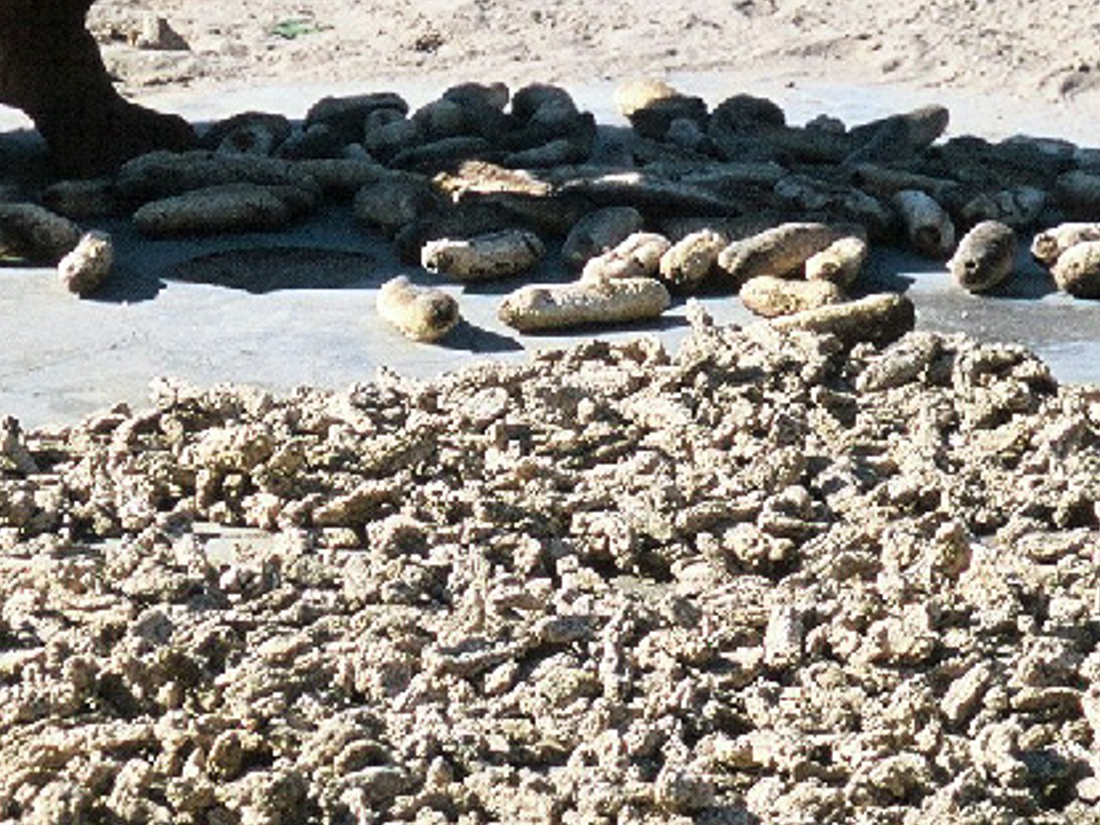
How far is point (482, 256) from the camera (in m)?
3.53
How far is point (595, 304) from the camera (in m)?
3.41
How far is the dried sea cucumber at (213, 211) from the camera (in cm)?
364.1
